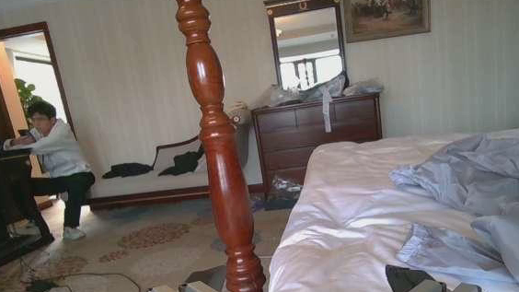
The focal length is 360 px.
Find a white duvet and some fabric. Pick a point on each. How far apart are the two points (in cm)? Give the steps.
White duvet: at (347, 228), depth ≈ 70.3 cm
Fabric: at (57, 148), depth ≈ 319.9 cm
Gap in the image plane ≈ 220.2 cm
Depth gap = 319.9 - 70.3 = 249.6 cm
Total distance = √(gap in the image plane² + depth gap²) = √(220.2² + 249.6²) = 332.8 cm
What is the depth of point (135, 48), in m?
3.83
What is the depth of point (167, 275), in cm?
213.8
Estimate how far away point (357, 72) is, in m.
3.67
